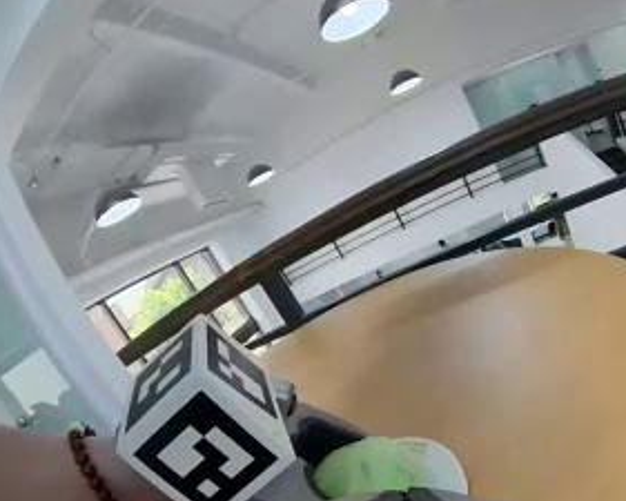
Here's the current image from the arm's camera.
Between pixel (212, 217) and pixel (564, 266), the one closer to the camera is pixel (564, 266).
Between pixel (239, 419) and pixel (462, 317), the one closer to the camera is pixel (239, 419).
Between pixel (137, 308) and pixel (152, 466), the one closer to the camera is pixel (152, 466).
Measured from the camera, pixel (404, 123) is 6.096 m away.
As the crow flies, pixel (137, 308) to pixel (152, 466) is 6.123 m.
